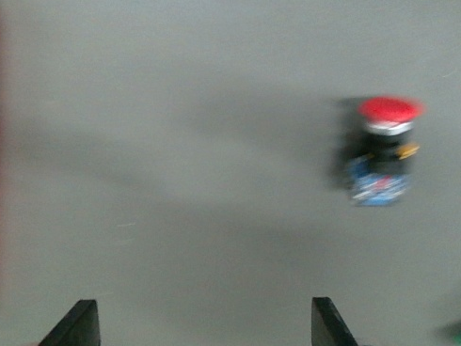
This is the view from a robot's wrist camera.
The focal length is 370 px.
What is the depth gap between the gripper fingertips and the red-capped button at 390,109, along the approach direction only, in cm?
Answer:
10.5
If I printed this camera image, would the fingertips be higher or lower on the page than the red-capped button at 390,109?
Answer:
lower
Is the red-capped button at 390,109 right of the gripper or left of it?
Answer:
right
